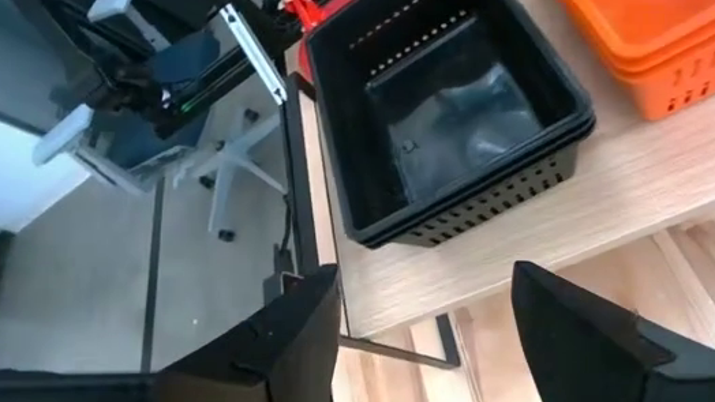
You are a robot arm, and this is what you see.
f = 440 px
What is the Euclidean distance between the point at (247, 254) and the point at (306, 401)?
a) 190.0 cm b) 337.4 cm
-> a)
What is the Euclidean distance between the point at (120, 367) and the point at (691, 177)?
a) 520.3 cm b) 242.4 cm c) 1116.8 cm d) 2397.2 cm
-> b)
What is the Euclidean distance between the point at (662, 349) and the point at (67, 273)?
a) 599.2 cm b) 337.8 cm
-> b)
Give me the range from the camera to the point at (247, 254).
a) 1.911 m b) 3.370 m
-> a)
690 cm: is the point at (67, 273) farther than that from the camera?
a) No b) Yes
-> a)
